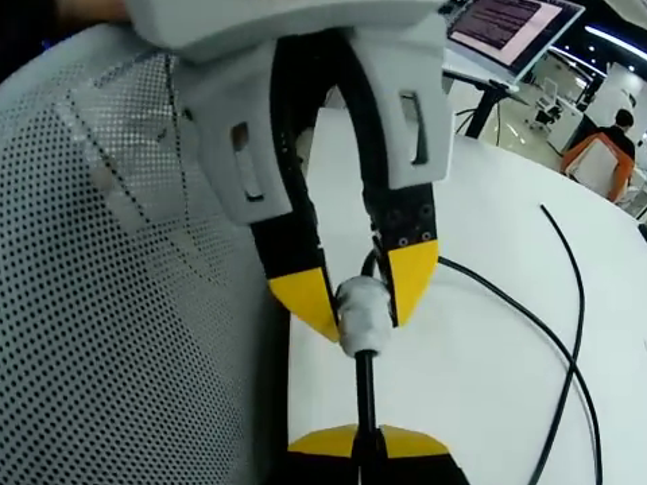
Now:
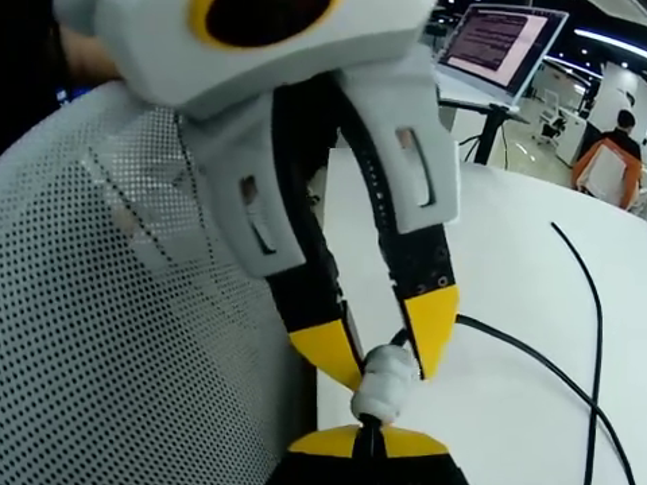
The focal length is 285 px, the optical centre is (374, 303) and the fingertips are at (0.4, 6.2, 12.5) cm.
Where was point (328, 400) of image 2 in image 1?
[300, 358]
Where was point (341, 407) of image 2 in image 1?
[313, 363]
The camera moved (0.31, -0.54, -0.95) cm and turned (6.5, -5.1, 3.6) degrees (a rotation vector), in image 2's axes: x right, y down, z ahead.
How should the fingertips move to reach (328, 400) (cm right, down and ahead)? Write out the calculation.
In image 1: (300, 358)
Lens distortion: small
Without the rotation = (300, 358) rotated by (-6.5, 5.1, -3.6) degrees = (329, 395)
Disparity in y = 395 - 400 = -5 px, too small to triangulate
Depth by eye ≈ 20.5 cm
Right of the camera ≈ -3.5 cm
Down from the camera ≈ 7.4 cm
From the fingertips = (right, down, depth) - fingertips = (-3.5, 7.4, 20.5) - (0.4, 6.2, 12.5) = (-3.9, 1.2, 8.0) cm
Would the fingertips close on that exact spot? no
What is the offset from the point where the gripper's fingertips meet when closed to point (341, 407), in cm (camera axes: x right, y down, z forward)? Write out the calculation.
In image 1: (313, 363)
Lens distortion: small
Without the rotation = (313, 363) rotated by (-6.5, 5.1, -3.6) degrees = (343, 400)
Disparity in y = 400 - 407 = -7 px, too small to triangulate
Depth by eye ≈ 20.3 cm
Right of the camera ≈ -2.5 cm
Down from the camera ≈ 7.9 cm
From the fingertips = (right, down, depth) - fingertips = (-2.5, 7.9, 20.3) - (0.4, 6.2, 12.5) = (-2.9, 1.7, 7.8) cm
Would the fingertips close on that exact spot? no
